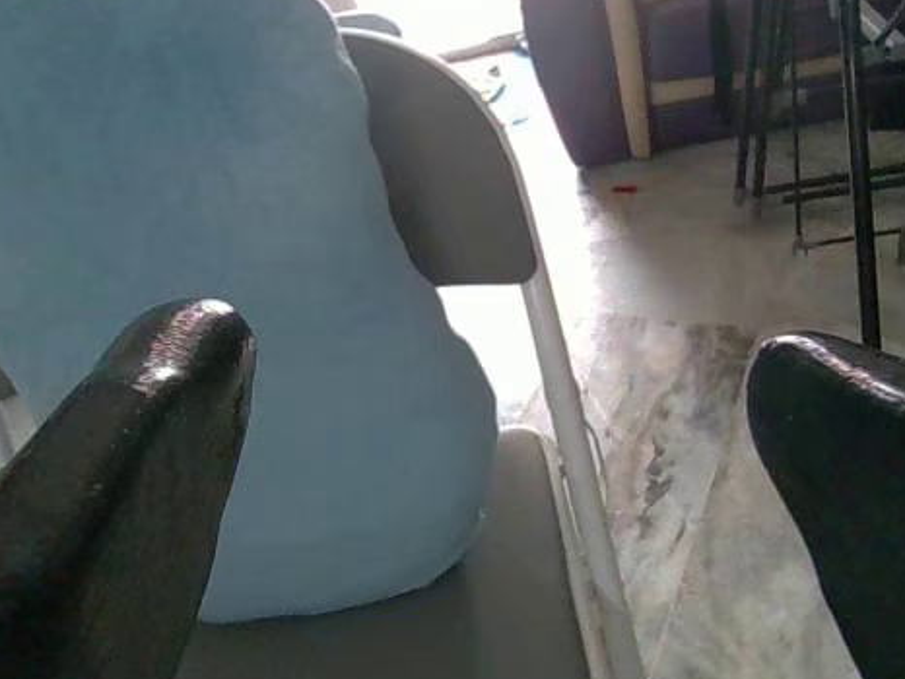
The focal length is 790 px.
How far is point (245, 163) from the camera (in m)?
0.43
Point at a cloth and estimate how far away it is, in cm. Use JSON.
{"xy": [133, 115], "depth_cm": 43.6}
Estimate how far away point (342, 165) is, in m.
0.43
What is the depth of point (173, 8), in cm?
43.1
